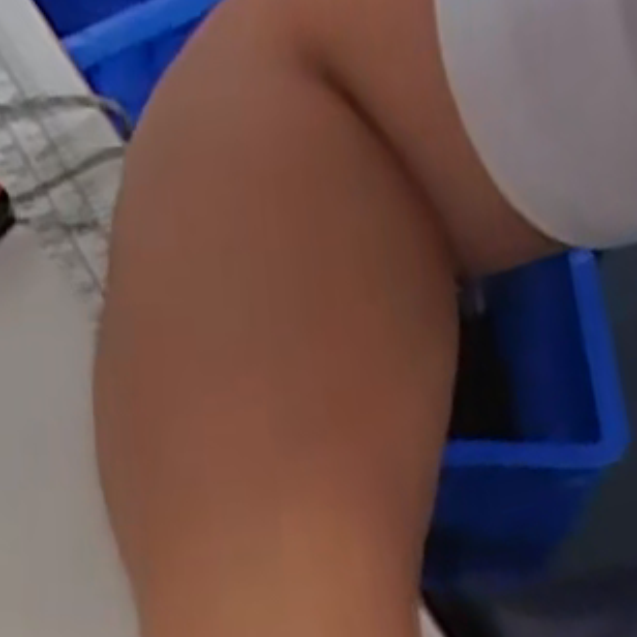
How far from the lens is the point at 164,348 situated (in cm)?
28.6

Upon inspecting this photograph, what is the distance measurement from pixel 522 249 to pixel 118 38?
0.230 meters

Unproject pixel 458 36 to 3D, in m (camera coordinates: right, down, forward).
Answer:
(0.032, -0.065, 0.318)

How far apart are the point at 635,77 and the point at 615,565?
35.2 cm

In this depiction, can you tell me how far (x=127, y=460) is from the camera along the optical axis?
283 millimetres

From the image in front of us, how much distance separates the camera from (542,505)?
2.666ft

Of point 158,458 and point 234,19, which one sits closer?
point 158,458

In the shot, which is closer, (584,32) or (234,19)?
(584,32)

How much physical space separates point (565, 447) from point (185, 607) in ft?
2.016

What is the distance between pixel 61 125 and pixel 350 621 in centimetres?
20.2

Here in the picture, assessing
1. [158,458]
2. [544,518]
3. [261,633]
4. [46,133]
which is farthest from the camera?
[544,518]

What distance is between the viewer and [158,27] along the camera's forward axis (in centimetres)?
53.0

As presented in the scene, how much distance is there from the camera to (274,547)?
0.860ft

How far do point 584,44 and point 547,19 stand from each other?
10 mm

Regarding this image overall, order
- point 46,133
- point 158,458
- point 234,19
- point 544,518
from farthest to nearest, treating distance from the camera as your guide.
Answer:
1. point 544,518
2. point 46,133
3. point 234,19
4. point 158,458

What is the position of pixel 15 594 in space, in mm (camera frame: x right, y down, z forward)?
(-72, 65, 311)

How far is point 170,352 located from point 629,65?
116mm

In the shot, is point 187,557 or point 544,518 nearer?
point 187,557

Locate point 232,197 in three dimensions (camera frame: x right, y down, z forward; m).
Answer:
(-0.019, -0.027, 0.298)

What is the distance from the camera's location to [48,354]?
34.8 cm

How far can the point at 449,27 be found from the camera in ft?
1.053

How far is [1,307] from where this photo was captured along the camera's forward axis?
362 millimetres

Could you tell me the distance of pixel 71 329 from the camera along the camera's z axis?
0.356 metres
